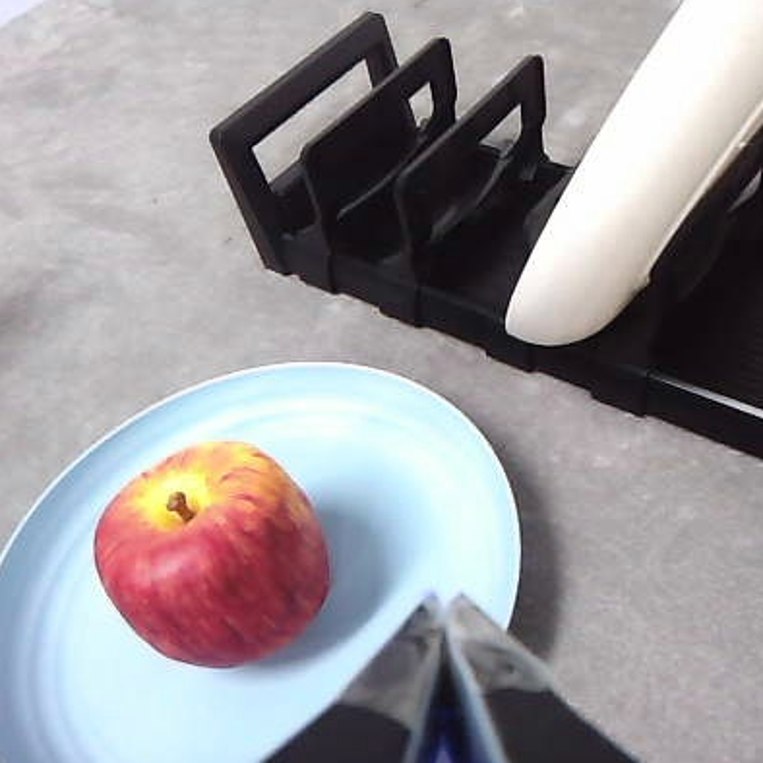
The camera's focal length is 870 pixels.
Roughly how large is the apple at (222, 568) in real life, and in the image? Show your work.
Physical span ~ 7.3 cm
Opposite edges: (155, 467), (276, 649)
Apparent span = sqrt((276 - 155)**2 + (649 - 467)**2) = 219 px
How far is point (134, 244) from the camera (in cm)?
49.2
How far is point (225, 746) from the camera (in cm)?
29.4
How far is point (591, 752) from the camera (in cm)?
8.7
